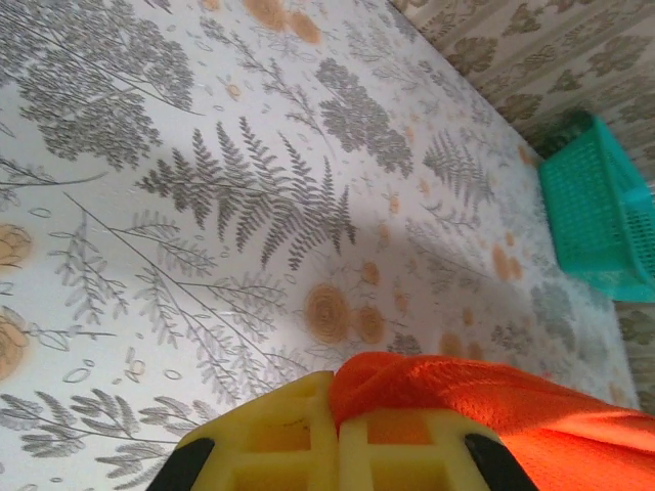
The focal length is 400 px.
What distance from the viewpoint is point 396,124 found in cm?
39.2

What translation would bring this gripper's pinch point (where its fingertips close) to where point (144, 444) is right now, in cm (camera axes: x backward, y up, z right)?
(-7.8, -5.2, -8.3)

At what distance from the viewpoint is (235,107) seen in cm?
25.9

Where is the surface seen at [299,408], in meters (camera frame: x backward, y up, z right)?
(-0.073, -0.030, -0.006)

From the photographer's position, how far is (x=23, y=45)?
18.2cm

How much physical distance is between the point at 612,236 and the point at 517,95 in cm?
24.5

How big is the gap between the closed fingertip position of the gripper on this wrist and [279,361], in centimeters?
14.3

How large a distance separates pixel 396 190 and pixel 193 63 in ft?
0.639

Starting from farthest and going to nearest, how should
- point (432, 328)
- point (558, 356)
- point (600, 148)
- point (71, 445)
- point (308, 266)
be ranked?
point (600, 148) → point (558, 356) → point (432, 328) → point (308, 266) → point (71, 445)

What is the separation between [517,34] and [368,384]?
0.566 meters

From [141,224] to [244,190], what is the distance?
0.067 metres

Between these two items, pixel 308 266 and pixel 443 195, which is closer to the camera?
pixel 308 266

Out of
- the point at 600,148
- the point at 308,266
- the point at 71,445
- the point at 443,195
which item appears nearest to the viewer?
the point at 71,445

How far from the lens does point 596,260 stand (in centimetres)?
56.0

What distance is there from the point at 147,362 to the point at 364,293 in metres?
0.158

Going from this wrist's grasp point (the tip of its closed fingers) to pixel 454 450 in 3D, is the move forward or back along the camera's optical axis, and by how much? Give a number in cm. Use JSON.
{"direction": "back", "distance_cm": 3.5}

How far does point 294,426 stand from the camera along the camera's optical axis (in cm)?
7.2

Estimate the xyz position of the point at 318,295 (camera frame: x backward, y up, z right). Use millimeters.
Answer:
(-264, -32, -8)

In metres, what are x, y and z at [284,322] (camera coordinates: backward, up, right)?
(-0.239, -0.046, -0.028)

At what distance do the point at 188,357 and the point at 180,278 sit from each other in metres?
0.039

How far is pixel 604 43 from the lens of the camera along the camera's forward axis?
0.514 meters

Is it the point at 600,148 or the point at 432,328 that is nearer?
the point at 432,328

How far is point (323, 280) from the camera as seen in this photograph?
0.888ft

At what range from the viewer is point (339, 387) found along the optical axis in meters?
0.081

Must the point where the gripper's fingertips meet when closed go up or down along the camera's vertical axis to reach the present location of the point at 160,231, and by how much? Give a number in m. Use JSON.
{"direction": "up", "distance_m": 0.042}

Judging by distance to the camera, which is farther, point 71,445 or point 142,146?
point 142,146

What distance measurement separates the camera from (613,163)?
2.303 feet
